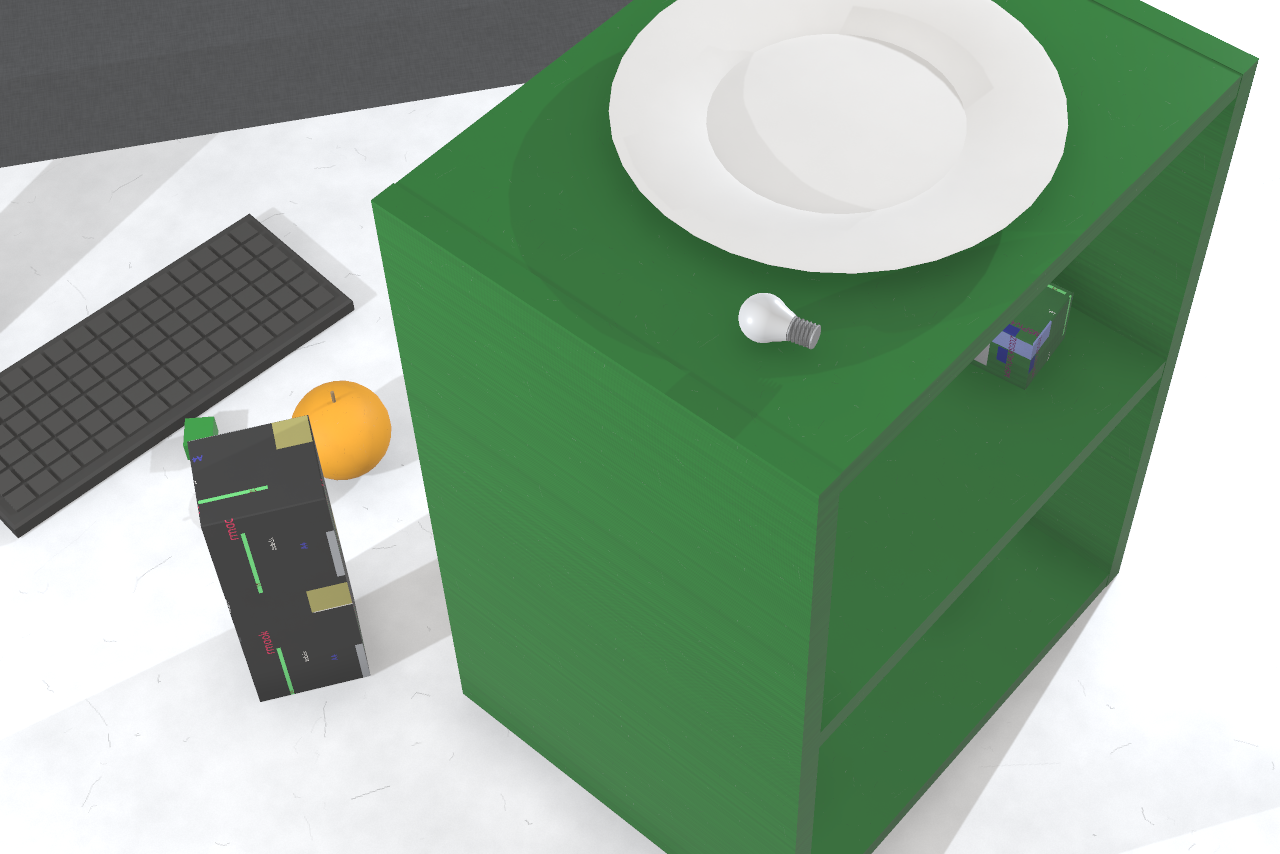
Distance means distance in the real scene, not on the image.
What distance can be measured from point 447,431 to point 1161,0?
0.929 meters

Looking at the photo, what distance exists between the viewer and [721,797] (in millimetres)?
1159

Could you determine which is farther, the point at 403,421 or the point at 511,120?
the point at 403,421

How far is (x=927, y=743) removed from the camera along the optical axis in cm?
130.3

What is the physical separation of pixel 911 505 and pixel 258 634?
0.427 m

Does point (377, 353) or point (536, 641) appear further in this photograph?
point (377, 353)

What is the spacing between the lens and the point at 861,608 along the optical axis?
1103 mm

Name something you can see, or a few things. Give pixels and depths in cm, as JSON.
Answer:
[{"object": "keyboard", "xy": [152, 365], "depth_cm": 151.4}, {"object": "box", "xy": [278, 556], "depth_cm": 123.7}]

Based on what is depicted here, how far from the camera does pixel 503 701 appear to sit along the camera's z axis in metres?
1.308

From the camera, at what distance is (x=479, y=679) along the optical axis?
1.313 meters

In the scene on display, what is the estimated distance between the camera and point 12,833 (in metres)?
1.299

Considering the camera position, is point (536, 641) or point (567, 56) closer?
point (567, 56)

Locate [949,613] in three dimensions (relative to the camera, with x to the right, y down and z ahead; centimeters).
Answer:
(20.5, 12.3, 136.2)

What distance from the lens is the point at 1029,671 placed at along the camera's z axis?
1347 mm

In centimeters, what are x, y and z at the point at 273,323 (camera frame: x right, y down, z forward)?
(-27.3, -7.7, 153.6)

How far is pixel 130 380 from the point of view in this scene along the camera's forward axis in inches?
59.27

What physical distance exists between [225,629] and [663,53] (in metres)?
0.563

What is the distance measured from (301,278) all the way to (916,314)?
2.416 feet
